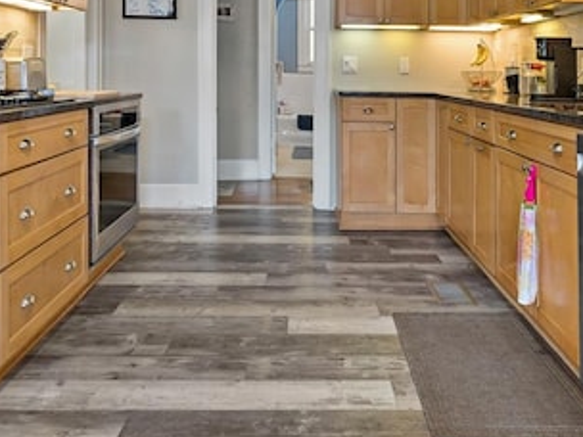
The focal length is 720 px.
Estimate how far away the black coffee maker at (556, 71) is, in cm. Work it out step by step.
Endpoints: (555, 36), (555, 98)
Real span ≈ 31.8 cm
Span in pixels = 98 - 36 = 62 px
Depth = focal length × real span / span in pixels = 720 × 31.8 / 62 = 369.3 cm
